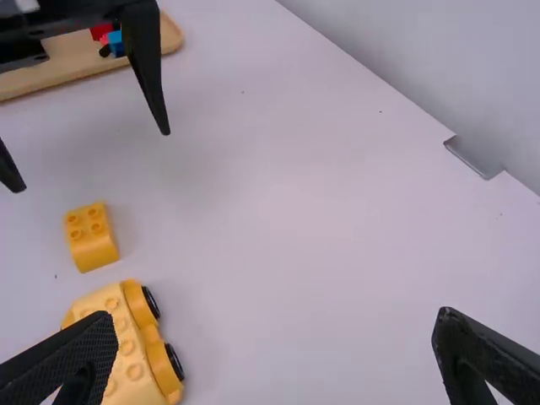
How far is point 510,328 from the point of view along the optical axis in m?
0.266

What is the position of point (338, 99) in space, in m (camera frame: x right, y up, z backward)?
(0.086, 0.137, -0.422)

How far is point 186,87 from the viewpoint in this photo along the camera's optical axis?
41.8 cm

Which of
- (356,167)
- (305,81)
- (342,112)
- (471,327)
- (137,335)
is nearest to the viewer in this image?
(471,327)

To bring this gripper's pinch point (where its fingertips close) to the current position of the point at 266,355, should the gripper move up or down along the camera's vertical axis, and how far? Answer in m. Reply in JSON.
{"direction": "down", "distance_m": 0.076}

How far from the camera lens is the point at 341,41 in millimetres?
516

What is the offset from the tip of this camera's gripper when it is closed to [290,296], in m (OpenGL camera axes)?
(0.015, -0.039, -0.176)

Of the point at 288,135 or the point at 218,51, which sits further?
the point at 218,51

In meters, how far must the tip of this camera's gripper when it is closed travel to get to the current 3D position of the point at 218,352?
0.171

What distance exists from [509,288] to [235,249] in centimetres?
24.1

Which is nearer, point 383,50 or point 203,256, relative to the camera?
point 203,256

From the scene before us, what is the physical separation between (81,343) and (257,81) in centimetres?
40.7

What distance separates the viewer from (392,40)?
0.441 m

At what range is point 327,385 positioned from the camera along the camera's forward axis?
0.771 ft

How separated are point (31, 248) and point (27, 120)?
0.572 feet

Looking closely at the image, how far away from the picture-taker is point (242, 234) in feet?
0.988

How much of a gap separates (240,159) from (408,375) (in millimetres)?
247

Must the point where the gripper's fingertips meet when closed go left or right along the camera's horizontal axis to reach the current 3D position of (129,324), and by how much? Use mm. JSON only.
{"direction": "left", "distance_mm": 93}

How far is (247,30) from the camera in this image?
1.653ft

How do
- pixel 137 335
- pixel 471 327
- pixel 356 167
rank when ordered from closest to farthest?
pixel 471 327, pixel 137 335, pixel 356 167

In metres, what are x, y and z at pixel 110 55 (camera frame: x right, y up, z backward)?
(-0.213, 0.201, -0.437)

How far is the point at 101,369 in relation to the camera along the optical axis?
8.8cm

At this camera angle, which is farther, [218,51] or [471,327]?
[218,51]

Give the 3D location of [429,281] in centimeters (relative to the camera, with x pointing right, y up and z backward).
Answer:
(13.8, -6.5, -28.5)

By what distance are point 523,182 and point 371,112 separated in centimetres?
19.0

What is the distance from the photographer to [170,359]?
21.4cm
